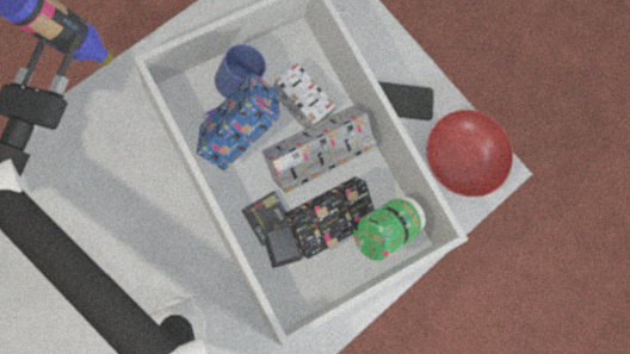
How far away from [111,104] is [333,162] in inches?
19.03

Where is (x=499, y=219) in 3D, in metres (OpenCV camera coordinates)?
(0.602, 0.139, 2.296)

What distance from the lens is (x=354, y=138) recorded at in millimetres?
1398

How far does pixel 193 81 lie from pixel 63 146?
0.978 feet

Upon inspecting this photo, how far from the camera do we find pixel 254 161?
147.2cm

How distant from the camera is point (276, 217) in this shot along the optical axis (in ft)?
4.687

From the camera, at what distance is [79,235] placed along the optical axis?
1.394 meters

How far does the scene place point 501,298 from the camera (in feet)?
7.378

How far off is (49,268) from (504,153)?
973 millimetres

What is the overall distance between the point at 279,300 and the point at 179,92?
1.592 ft

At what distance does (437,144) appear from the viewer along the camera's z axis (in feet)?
5.023

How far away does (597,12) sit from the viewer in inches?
98.22

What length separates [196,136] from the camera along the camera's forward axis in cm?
146.2

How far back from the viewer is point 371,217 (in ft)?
4.205

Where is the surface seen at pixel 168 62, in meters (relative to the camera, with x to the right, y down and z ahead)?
(-0.294, -0.230, 1.384)

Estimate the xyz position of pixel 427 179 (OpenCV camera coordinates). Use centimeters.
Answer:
(21.7, 0.4, 134.6)

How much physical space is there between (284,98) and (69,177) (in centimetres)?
46.7
